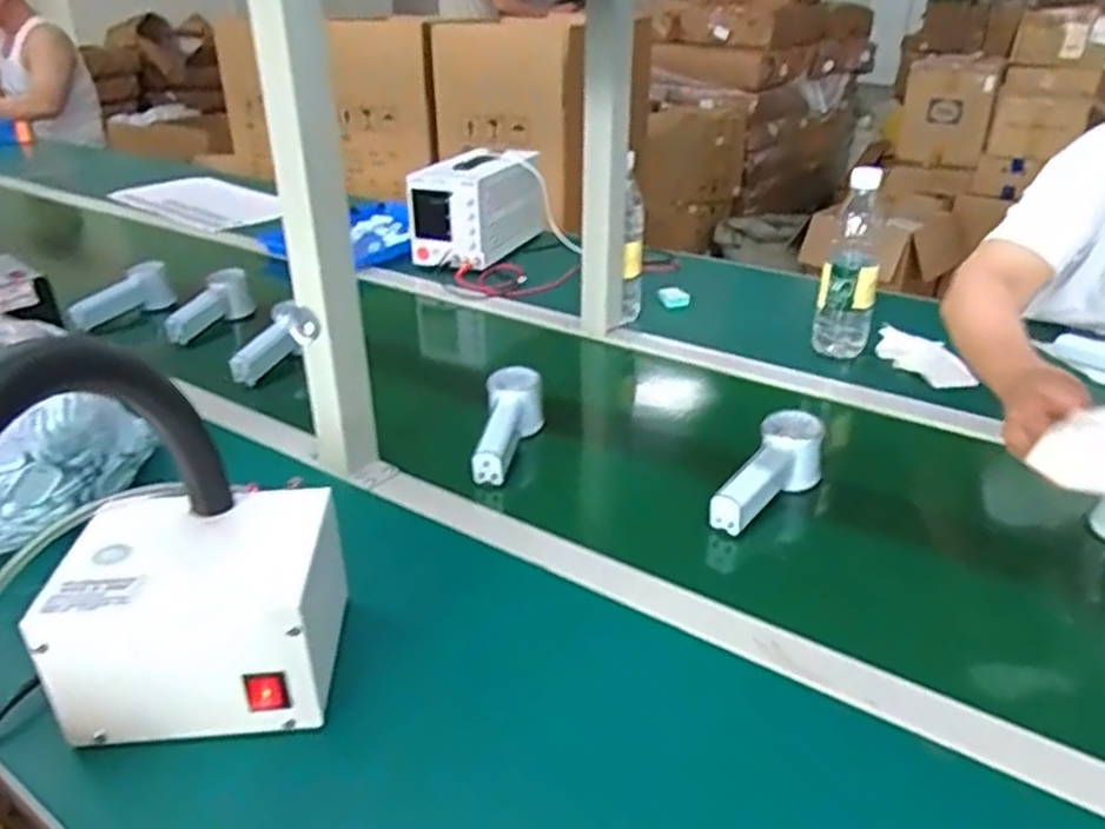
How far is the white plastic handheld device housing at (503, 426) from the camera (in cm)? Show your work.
Edges: (522, 365), (499, 487)
True span ≈ 12.3 cm
Apparent span = √((522 - 499)² + (487 - 365)²) = 124 px
Focal length ≈ 830 px
Depth = focal length × true span / apparent span = 830 × 12.3 / 124 = 82.3 cm
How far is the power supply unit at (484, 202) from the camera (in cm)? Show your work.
Edges: (407, 212), (547, 212)
True span ≈ 23.8 cm
Apparent span = 547 - 407 = 140 px
Depth = focal length × true span / apparent span = 830 × 23.8 / 140 = 141.1 cm
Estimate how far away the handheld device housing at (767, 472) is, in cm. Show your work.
Edges: (814, 415), (732, 536)
True span ≈ 13.2 cm
Apparent span = √((814 - 732)² + (536 - 415)²) = 146 px
Depth = focal length × true span / apparent span = 830 × 13.2 / 146 = 75.0 cm
